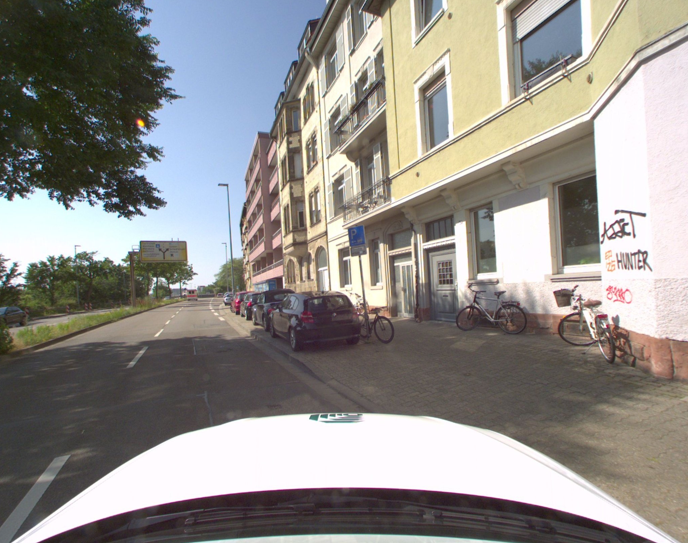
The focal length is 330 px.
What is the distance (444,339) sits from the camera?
7.90 m

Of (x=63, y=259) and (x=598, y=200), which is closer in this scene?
(x=598, y=200)

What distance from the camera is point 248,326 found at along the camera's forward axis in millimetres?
13654

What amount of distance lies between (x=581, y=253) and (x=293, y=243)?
17.4 meters

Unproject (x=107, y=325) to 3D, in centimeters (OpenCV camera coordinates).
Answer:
(-1400, 314, 1865)

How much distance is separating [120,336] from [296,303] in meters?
10.1

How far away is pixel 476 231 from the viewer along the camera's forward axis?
9.87m

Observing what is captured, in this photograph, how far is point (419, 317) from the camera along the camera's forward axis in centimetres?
1154

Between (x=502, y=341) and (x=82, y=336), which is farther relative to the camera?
(x=82, y=336)

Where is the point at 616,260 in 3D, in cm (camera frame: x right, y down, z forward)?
(426, -16, 530)

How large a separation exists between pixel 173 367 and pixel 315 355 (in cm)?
303

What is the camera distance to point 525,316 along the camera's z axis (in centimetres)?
776

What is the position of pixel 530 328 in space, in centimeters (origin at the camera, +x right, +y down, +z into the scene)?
(441, 135, 785)

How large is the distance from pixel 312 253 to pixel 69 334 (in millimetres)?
13117

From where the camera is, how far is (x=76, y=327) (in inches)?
594

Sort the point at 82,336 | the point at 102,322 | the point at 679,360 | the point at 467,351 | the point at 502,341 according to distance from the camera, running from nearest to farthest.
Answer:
1. the point at 679,360
2. the point at 467,351
3. the point at 502,341
4. the point at 82,336
5. the point at 102,322

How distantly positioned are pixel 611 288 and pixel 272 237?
99.5 feet

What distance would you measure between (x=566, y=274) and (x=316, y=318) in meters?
5.48

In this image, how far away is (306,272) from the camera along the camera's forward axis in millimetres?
22890

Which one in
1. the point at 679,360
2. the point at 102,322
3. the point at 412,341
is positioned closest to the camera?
the point at 679,360

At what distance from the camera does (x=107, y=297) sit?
72421 mm

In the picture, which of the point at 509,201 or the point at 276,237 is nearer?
the point at 509,201

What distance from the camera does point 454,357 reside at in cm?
618
